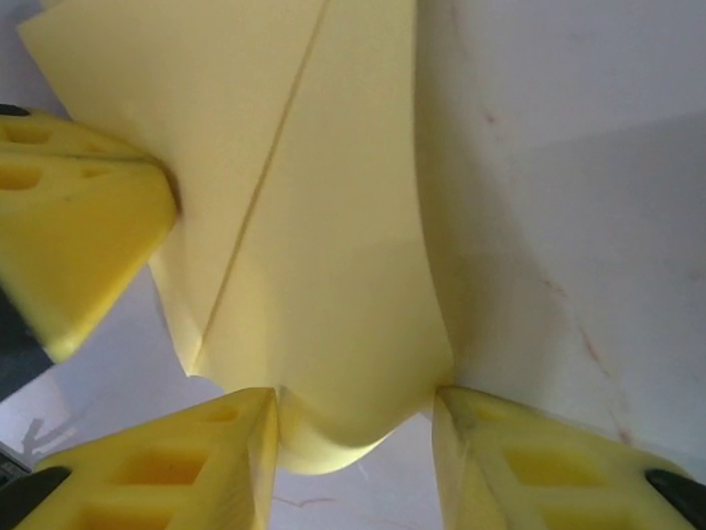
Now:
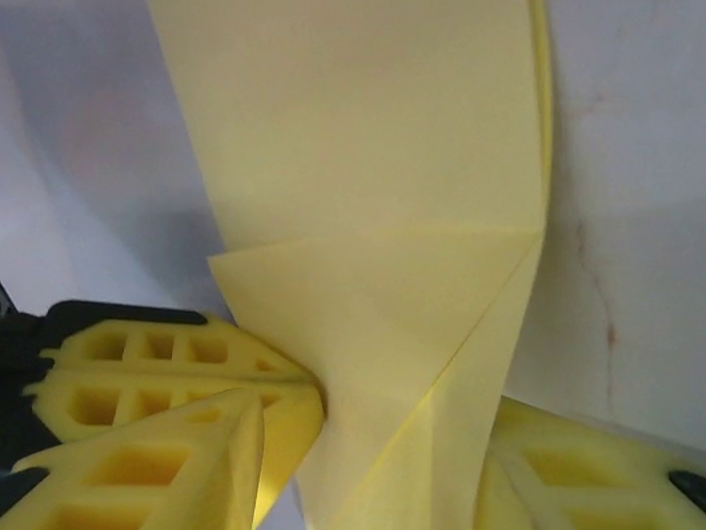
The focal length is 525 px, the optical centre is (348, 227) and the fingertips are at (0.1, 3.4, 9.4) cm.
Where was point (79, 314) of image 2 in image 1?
out of view
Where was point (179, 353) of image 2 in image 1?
out of view
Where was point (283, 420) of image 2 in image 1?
[113, 191]
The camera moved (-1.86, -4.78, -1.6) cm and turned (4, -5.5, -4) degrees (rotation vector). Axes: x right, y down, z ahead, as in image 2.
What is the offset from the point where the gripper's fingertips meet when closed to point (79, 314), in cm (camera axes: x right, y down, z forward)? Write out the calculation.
Match in image 1: out of view, so can't triangulate
Estimated depth ~ 13.6 cm
Right of the camera = (x - centre x) * depth / focal length = (79 - 348) * 13.6 / 525 = -7.0 cm
Down from the camera = (y - centre y) * depth / focal length = (314 - 227) * 13.6 / 525 = 2.3 cm
Offset = (right, down, depth) - fingertips = (-7.0, 2.3, 13.6) - (0.1, 3.4, 9.4) = (-7.1, -1.1, 4.2) cm
Is that point where the fingertips would close? no
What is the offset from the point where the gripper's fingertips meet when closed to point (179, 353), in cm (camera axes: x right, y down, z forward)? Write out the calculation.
Match in image 1: out of view, so can't triangulate
Estimated depth ~ 13.1 cm
Right of the camera = (x - centre x) * depth / focal length = (179 - 348) * 13.1 / 525 = -4.2 cm
Down from the camera = (y - centre y) * depth / focal length = (353 - 227) * 13.1 / 525 = 3.1 cm
Offset = (right, down, depth) - fingertips = (-4.2, 3.1, 13.1) - (0.1, 3.4, 9.4) = (-4.3, -0.3, 3.7) cm
Is that point where the fingertips would close? no
